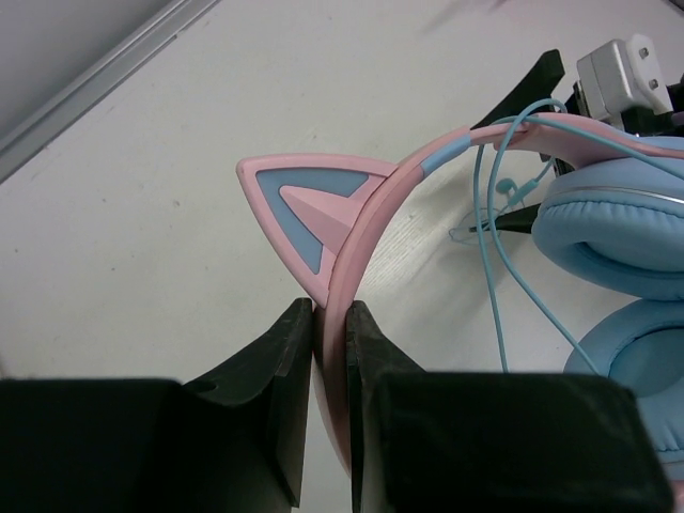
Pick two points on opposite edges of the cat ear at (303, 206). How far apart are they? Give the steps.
True size ~ 4.1 cm
Opposite edges: (238, 173), (350, 231)
Size in the image = sqrt((350 - 238)**2 + (231 - 173)**2) = 126 px
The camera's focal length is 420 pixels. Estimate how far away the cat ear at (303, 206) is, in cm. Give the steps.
Depth = focal length * true size / size in the image = 420 * 4.1 / 126 = 13.7 cm
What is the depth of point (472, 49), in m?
0.53
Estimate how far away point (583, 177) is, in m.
0.17
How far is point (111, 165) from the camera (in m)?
0.48
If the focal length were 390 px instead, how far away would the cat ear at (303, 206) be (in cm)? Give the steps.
Depth = focal length * true size / size in the image = 390 * 4.1 / 126 = 12.7 cm
